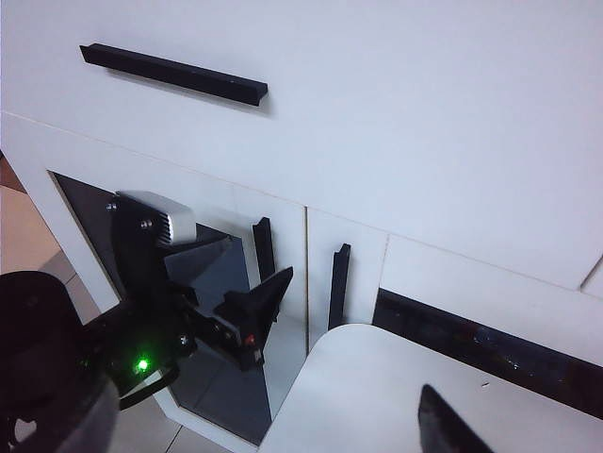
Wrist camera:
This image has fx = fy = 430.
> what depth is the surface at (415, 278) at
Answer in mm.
I'd estimate 339 mm.
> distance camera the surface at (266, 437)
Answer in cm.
Approximately 32.7 cm.
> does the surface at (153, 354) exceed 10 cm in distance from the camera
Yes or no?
yes
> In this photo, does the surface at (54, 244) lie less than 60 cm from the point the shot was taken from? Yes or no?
no
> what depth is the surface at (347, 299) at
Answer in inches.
15.6 in.
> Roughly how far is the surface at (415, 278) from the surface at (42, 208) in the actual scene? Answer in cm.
Roughly 48.8 cm.
